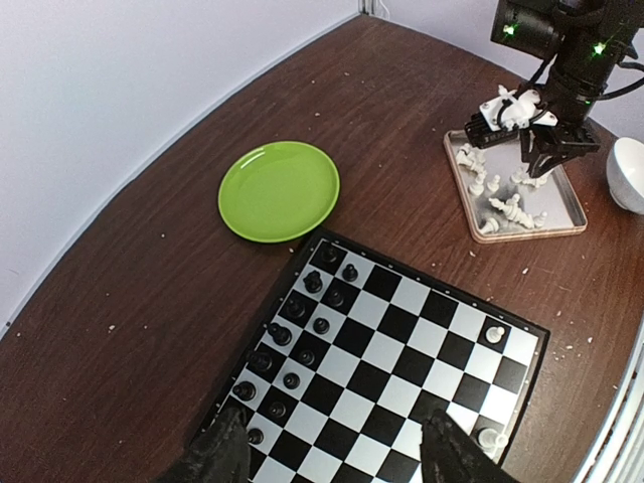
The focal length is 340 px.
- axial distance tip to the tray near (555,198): 31.7 cm
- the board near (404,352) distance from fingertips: 23.0 cm
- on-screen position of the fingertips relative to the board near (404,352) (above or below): Below
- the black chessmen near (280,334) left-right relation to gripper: Left
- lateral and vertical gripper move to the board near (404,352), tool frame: 6.6 cm right, then 12.8 cm down
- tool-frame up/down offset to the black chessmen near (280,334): 11.6 cm down
